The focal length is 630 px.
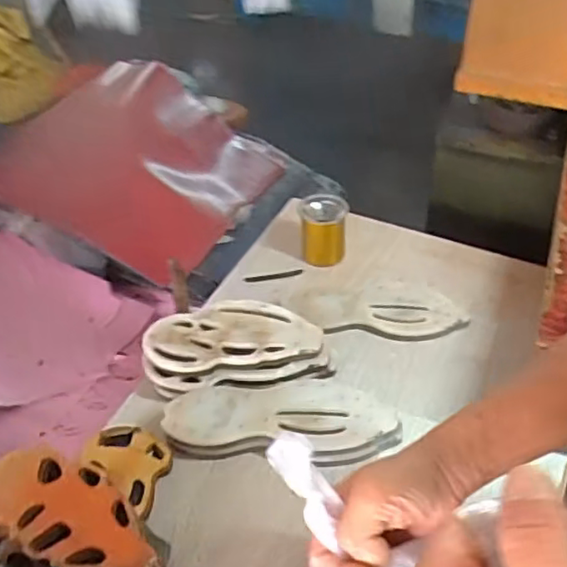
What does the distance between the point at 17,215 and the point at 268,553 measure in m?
1.430

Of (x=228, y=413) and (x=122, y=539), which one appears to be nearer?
(x=122, y=539)

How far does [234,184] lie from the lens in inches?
74.65

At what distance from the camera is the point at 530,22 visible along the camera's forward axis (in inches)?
34.95

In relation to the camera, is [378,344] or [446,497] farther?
[378,344]

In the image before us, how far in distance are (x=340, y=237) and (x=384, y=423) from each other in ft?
1.260

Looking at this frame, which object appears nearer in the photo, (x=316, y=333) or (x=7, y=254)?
(x=316, y=333)

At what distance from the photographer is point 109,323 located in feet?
5.669

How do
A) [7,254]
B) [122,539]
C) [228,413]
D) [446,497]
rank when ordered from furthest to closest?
[7,254] → [228,413] → [122,539] → [446,497]

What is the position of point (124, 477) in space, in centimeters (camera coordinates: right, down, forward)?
(-18.6, 23.4, 75.7)

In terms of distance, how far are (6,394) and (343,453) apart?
1.153 m

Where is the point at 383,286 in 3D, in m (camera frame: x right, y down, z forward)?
(0.156, 0.007, 0.962)

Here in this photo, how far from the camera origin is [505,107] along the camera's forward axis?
107.8 centimetres

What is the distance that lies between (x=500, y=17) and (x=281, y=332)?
52.7cm

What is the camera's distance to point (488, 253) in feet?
3.395

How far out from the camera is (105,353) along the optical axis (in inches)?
65.97

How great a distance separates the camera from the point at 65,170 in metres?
1.973

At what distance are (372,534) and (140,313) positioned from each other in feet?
4.798

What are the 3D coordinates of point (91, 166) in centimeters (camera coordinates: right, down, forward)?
(-53.0, -31.7, 195.2)

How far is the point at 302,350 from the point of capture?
0.823m

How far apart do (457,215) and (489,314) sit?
319 mm

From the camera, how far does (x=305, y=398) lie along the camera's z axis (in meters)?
0.780

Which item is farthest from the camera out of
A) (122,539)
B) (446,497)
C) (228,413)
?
(228,413)
